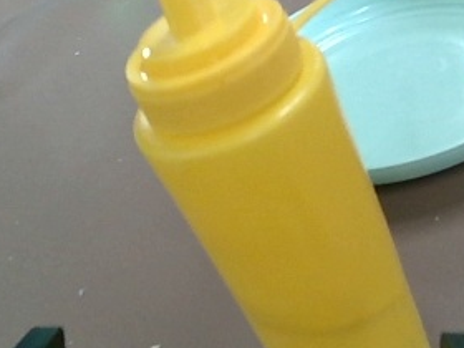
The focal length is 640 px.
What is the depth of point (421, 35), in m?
0.402
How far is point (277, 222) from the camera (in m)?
0.142
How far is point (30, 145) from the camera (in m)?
0.464
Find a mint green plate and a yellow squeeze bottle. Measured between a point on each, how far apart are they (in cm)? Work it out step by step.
Mint green plate: at (446, 60), depth: about 37.2 cm
Yellow squeeze bottle: at (242, 135), depth: about 13.0 cm
Offset across the image: about 10.2 cm
Depth offset = 37.2 - 13.0 = 24.2 cm
Distance = sqrt(offset across the image^2 + depth offset^2) = sqrt(10.2^2 + 24.2^2) = 26.3 cm
